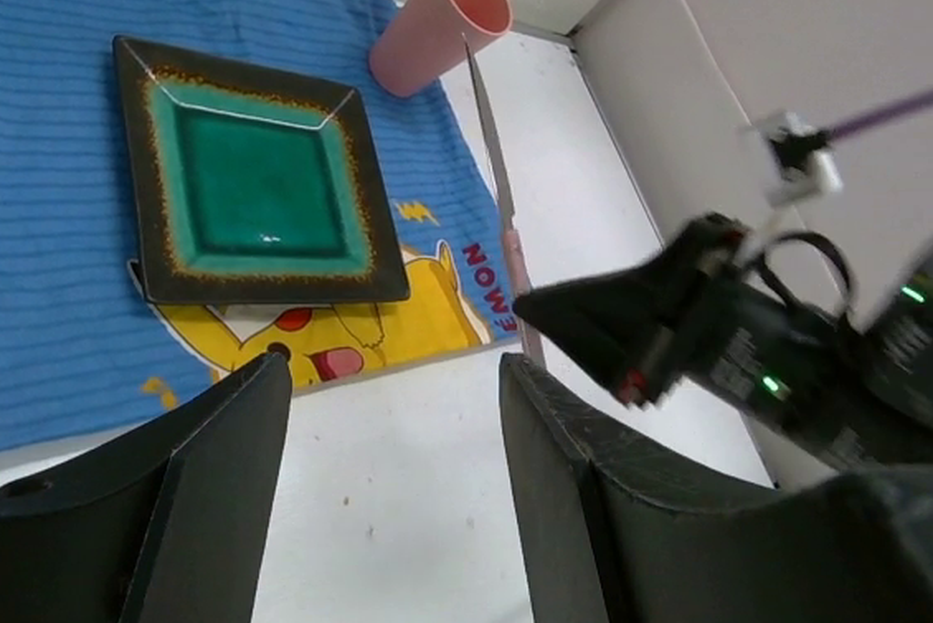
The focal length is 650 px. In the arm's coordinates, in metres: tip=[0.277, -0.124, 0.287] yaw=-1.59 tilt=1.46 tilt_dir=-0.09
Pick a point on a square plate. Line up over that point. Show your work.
Square plate: at (255, 177)
Where the gripper would land: (118, 545)
Gap right in the picture ≈ 0.037 m
Gap up in the picture ≈ 0.268 m
Picture right, in the arm's axes = (cos(yaw), sin(yaw)) = (cos(-1.59), sin(-1.59)) = (-0.019, -1.000)
Picture up, in the arm's axes = (-sin(yaw), cos(yaw)) = (1.000, -0.019)
Move = gap right × picture right + gap up × picture up = 0.037 × (-0.019, -1.000) + 0.268 × (1.000, -0.019) = (0.267, -0.042) m
Target = tip + move = (0.277, -0.124) + (0.267, -0.042) = (0.544, -0.166) m
Distance to move = √(0.267² + (-0.042)²) = 0.270 m
Lined up before the move (within 0.02 m)? 0.270 ≥ 0.02, so no
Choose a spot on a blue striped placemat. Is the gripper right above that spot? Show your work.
Blue striped placemat: at (17, 218)
Where the gripper would land: (118, 545)
Gap right in the picture ≈ -0.098 m
Gap up in the picture ≈ 0.172 m
Picture right, in the arm's axes = (cos(yaw), sin(yaw)) = (cos(-1.59), sin(-1.59)) = (-0.019, -1.000)
Picture up, in the arm's axes = (-sin(yaw), cos(yaw)) = (1.000, -0.019)
Move = gap right × picture right + gap up × picture up = -0.098 × (-0.019, -1.000) + 0.172 × (1.000, -0.019) = (0.174, 0.095) m
Target = tip + move = (0.277, -0.124) + (0.174, 0.095) = (0.451, -0.029) m
Distance to move = √(0.174² + 0.095²) = 0.198 m
Lined up (within 0.02 m)? 0.198 ≥ 0.02, so no
